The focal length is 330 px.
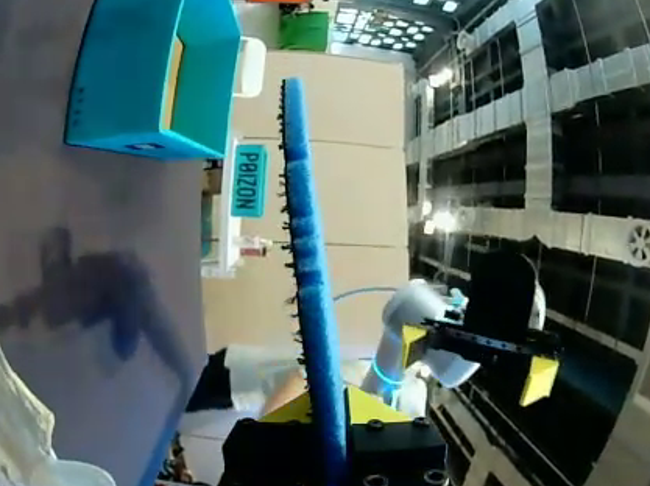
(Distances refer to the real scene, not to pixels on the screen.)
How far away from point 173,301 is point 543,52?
6.051m

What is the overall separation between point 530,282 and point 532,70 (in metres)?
5.949

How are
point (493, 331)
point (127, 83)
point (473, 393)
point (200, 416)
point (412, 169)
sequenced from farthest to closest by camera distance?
point (412, 169)
point (473, 393)
point (200, 416)
point (127, 83)
point (493, 331)

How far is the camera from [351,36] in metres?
7.336

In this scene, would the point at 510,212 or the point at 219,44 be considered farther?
the point at 510,212

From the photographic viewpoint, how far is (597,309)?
3338mm

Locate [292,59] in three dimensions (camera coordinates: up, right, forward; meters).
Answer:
(1.501, -0.276, 2.395)

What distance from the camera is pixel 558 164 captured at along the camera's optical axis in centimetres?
405.9

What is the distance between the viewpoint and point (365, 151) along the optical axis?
8.082 feet

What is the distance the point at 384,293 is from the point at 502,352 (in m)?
2.110

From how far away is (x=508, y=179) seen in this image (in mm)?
5290

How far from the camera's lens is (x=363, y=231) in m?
2.398

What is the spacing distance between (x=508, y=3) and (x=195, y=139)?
703.0cm

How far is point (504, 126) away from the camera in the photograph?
506.5 centimetres

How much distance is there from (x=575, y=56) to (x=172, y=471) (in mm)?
7130

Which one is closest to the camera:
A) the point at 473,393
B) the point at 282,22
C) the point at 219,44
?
the point at 219,44

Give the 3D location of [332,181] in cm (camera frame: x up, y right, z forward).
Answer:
(45.7, 5.6, 242.0)

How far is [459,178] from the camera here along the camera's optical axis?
672.1 cm

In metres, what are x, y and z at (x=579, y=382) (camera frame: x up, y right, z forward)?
(-1.820, 3.398, 3.142)

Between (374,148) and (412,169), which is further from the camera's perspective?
(412,169)

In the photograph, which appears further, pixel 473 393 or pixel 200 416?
pixel 473 393

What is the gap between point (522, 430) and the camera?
4.142 metres

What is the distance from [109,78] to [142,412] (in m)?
0.571
